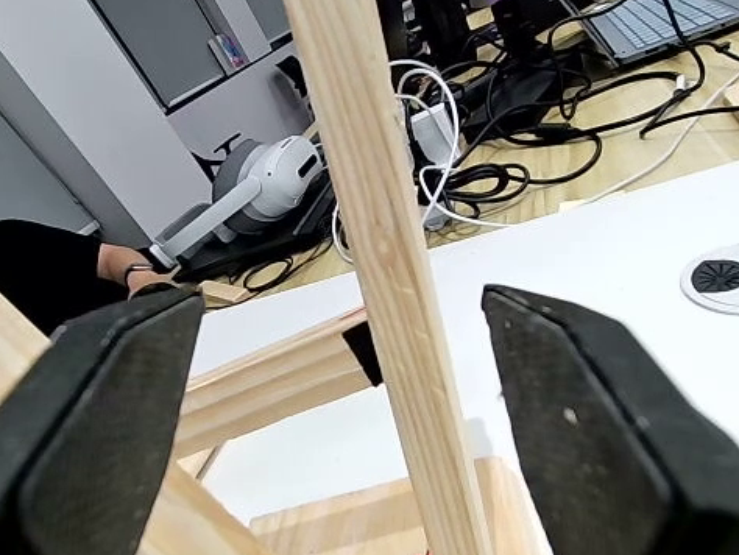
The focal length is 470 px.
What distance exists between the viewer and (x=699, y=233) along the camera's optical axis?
1.003 feet

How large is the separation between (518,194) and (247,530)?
37.1 centimetres

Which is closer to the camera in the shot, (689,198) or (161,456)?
(161,456)

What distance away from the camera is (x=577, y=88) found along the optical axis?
0.600m

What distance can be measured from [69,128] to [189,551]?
1.595 metres

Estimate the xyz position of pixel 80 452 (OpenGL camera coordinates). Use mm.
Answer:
(-37, -22, -58)

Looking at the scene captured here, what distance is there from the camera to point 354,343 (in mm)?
144

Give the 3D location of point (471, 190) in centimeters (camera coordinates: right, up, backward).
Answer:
(10.3, 8.8, -48.3)

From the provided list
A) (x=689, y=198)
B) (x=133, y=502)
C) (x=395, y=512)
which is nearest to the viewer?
(x=133, y=502)

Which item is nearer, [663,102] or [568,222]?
[568,222]

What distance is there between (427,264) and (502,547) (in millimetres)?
143

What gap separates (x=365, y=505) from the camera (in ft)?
0.726

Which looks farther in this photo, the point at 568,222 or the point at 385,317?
the point at 568,222

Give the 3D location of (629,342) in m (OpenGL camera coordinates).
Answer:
(0.037, -0.009, -0.070)

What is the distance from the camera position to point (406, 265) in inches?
4.71

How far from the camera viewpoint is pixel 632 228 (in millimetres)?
337

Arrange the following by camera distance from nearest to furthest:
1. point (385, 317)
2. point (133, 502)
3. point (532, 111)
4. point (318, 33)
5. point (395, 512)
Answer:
1. point (133, 502)
2. point (318, 33)
3. point (385, 317)
4. point (395, 512)
5. point (532, 111)

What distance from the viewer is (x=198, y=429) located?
0.160m

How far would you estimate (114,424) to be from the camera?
0.066 m

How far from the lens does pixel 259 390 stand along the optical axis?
153mm

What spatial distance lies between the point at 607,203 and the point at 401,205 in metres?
0.315

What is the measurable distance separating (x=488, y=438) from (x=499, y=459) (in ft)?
0.057

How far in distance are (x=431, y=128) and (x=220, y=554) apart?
448 mm
